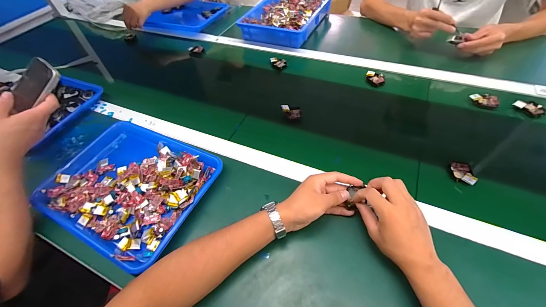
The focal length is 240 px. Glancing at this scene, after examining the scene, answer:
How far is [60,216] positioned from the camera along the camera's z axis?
452 mm

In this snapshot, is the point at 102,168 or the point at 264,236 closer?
the point at 264,236

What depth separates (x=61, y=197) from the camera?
469 millimetres

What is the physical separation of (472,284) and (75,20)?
1.608 m

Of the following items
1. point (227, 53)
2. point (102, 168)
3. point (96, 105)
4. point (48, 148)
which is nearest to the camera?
point (102, 168)

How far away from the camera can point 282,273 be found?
38.6 centimetres

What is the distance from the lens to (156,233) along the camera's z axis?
0.430 metres

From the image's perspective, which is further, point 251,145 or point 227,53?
point 227,53

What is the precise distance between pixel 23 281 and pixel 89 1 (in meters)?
1.076

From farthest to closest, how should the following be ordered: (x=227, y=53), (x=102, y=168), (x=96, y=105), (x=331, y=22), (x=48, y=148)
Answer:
(x=227, y=53) > (x=331, y=22) > (x=96, y=105) > (x=48, y=148) > (x=102, y=168)

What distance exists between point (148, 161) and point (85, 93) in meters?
0.344

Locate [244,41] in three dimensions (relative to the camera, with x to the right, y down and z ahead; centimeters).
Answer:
(-10.1, -39.5, 84.3)

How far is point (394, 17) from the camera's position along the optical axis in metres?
0.795

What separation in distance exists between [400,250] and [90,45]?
1.555 m

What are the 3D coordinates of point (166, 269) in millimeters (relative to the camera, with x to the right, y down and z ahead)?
(-147, 161, 331)

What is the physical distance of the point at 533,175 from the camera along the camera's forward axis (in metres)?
0.617

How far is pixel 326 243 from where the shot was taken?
1.329 ft

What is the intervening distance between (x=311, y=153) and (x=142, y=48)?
0.820 metres

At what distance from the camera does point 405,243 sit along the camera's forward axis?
32.4 cm

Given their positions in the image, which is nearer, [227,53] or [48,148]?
[48,148]

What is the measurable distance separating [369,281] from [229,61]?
4.149 feet

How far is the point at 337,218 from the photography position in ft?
1.402

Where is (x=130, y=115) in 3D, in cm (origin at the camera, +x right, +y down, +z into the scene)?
(-38.3, -10.1, 64.2)
